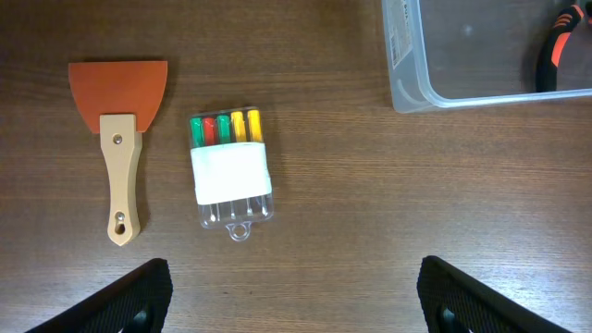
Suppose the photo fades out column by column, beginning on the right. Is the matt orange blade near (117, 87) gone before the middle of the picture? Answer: No
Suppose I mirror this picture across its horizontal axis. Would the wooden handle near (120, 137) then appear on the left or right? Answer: Left
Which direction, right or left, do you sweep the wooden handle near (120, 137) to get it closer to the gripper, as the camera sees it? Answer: Right
